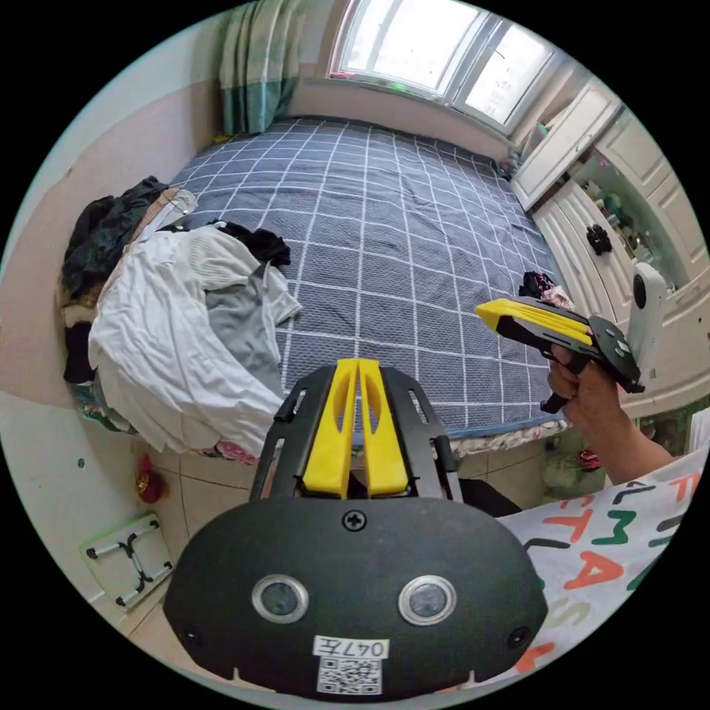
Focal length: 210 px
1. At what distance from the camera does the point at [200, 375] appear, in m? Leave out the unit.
0.344
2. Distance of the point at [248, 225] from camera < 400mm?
No
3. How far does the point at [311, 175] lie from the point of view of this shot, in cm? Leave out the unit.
70.9
